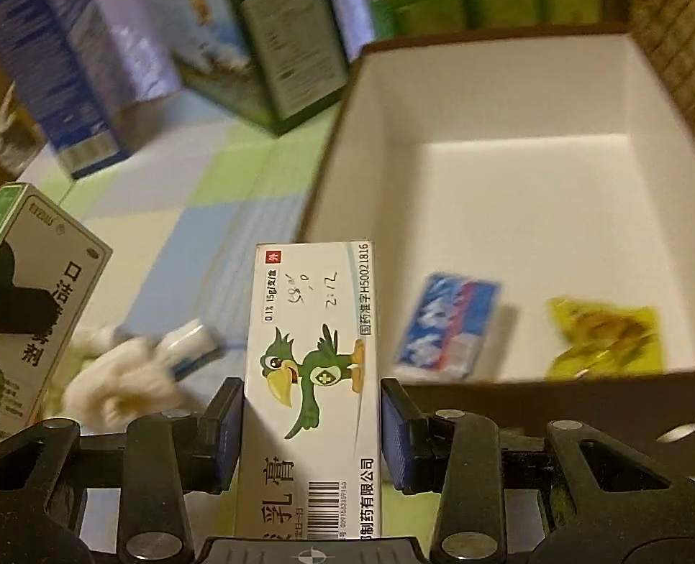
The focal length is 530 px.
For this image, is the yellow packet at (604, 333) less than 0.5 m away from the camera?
Yep
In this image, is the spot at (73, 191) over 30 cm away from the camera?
Yep
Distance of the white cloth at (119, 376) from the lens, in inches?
13.3 in
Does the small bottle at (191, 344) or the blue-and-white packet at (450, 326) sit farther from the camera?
The small bottle
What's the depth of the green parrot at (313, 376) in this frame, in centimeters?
13.8 cm
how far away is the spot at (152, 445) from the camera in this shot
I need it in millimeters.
83 mm
